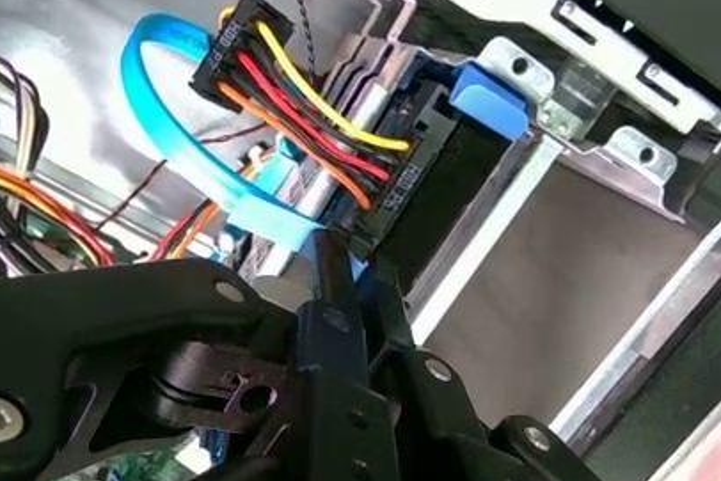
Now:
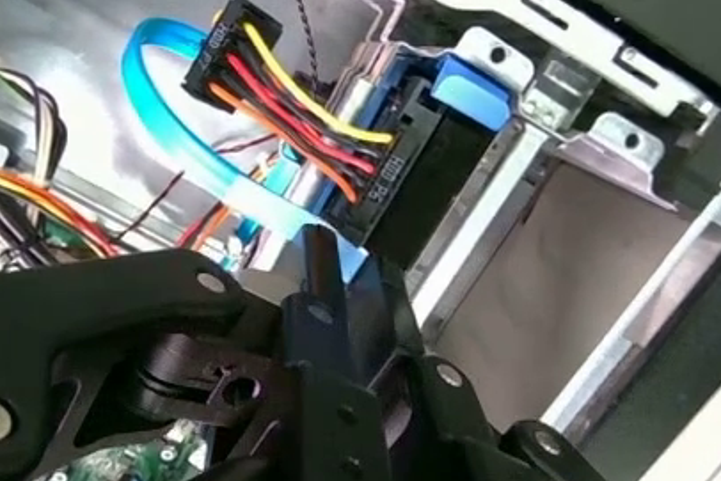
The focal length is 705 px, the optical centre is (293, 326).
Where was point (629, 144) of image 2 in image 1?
[643, 158]
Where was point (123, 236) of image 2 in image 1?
[102, 227]
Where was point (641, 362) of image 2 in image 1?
[648, 374]
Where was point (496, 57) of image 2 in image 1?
[518, 68]
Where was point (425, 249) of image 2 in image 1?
[435, 256]
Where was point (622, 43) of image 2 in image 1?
[647, 60]
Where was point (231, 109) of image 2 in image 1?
[239, 108]
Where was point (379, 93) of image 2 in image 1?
[388, 95]
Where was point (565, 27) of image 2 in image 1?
[593, 42]
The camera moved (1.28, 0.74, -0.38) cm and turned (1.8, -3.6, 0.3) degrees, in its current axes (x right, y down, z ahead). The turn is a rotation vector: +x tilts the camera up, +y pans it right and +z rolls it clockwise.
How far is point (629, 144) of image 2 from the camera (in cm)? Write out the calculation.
In image 1: (643, 158)
Lens distortion: small
With the camera's turn undone = (643, 158) rotated by (-1.8, 3.6, -0.3) degrees = (696, 174)
Parallax in x = 696 - 629 = 67 px
Pixels from centre = 696 - 293 = 403 px
Depth = (focal length * move right - pixels from centre * move ahead) / parallax = (705 * 1.28 - 403 * (-0.38)) / 67 = (902.4 - (-153.14)) / 67 = 1055.54 / 67 = 15.8 cm
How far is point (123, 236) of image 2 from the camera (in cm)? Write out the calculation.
In image 1: (102, 227)
Lens distortion: small
With the camera's turn undone = (102, 227) rotated by (-1.8, 3.6, -0.3) degrees = (149, 252)
Parallax in x = 149 - 123 = 26 px
Pixels from centre = 149 - 293 = -144 px
Depth = (focal length * move right - pixels from centre * move ahead) / parallax = (705 * 1.28 - (-144) * (-0.38)) / 26 = (902.4 - 54.72) / 26 = 847.68 / 26 = 32.6 cm
